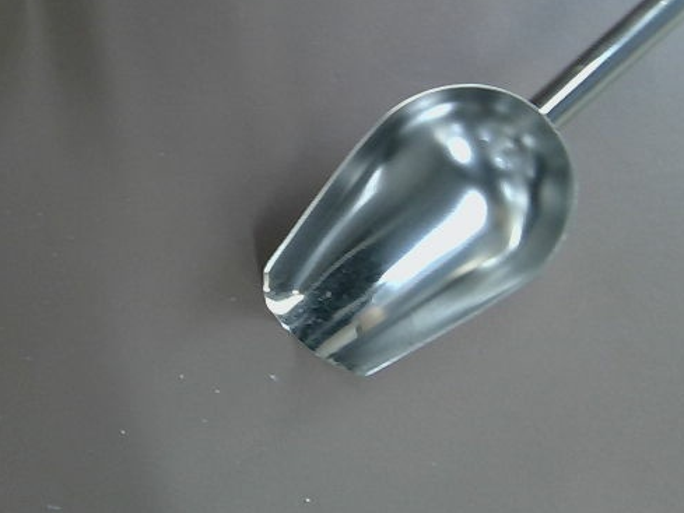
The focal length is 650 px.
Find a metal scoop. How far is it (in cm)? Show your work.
Location: (442, 213)
Edge pixels: (431, 91), (569, 208)
Apparent span = √((569 − 431)² + (208 − 91)²) = 181 px
True span ≈ 7.9 cm
Depth = focal length × true span ÷ apparent span = 650 × 7.9 ÷ 181 = 28.4 cm
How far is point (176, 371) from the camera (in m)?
0.31
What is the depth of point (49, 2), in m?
0.30
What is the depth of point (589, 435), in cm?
32.8
